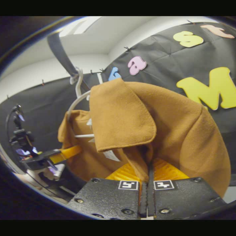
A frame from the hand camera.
**how far away is the point at (165, 71) from the camera in this shot
Report lengths in millimeters. A rough figure will do. Leave out the unit.**
516

**the depth at the point at (184, 95) in millimeters? A rough figure will do. Leave out the unit.**
476

**what's the real distance the point at (184, 95) to the point at (189, 62)
Report lengths in millimeters. A rough figure will do. Leave out the unit.**
237

**closer to camera: the point at (156, 62) or the point at (189, 62)?**
point at (189, 62)

**I'm trying to figure out how much farther back the point at (93, 72) is than the point at (141, 79). Any idea in millimeters? A rough figure will do. Leave out the unit.**
334

**how far the point at (165, 71) from the point at (130, 193)
Report lengths in millimeters. A rough figure will do. Leave out the unit.**
672

**distance camera the point at (130, 193)
Report lengths in millimeters. A rough figure will do. Leave out the unit.**
52

**Tell me the distance between the point at (141, 79) and the point at (156, 62). Report lengths in millimeters. A rough figure will do. Leave out the unit.**
179

